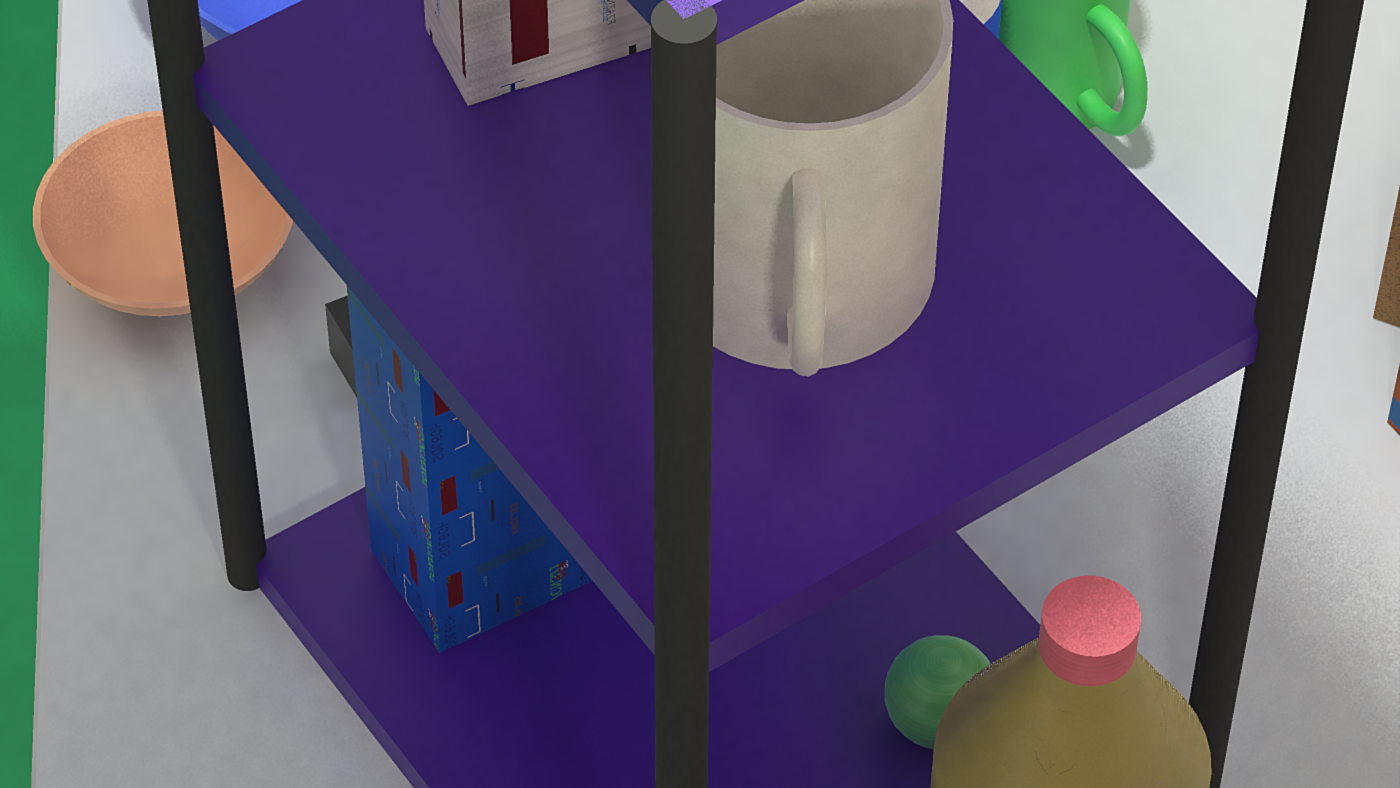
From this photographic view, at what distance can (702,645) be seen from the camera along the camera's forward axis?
1287 mm

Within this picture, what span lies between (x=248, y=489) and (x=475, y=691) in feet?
0.380

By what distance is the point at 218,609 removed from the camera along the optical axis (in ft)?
5.504

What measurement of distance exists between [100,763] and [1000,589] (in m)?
0.353

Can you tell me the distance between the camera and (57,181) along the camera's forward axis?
1781mm

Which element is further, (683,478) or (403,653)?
(403,653)

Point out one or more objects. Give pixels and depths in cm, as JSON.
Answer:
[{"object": "ball", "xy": [928, 683], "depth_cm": 159.0}, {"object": "mug", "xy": [828, 190], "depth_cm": 130.5}]

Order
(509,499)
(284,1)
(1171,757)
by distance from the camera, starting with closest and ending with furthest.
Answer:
(1171,757), (509,499), (284,1)

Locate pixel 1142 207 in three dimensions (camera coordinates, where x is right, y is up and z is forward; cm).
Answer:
(14.6, 6.2, 141.5)

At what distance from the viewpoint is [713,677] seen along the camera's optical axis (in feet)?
5.380

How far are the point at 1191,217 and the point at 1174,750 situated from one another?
0.511 meters

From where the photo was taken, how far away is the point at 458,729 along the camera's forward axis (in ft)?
5.330

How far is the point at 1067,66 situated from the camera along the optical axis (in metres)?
1.795

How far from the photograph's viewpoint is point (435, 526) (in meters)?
1.583

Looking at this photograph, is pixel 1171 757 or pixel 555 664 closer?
pixel 1171 757

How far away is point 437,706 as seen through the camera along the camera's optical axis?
163.1 centimetres

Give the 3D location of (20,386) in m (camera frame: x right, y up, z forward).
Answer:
(-0.420, 0.005, 2.649)

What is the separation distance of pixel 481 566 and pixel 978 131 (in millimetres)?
296
